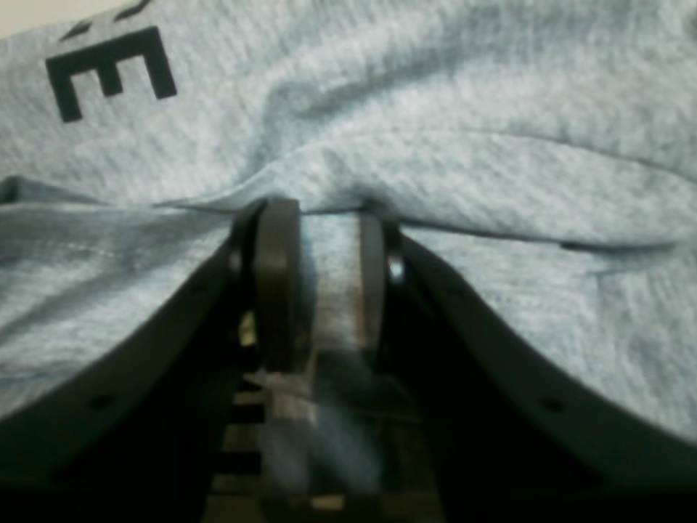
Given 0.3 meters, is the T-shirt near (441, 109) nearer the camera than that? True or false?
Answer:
true
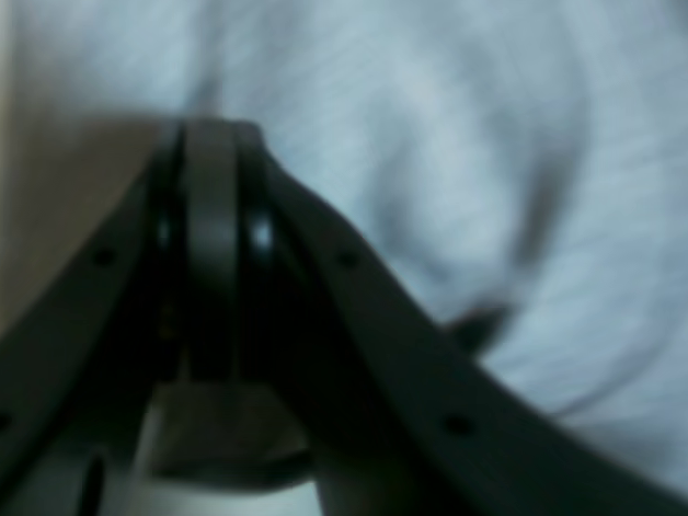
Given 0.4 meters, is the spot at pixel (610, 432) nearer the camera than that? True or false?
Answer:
true
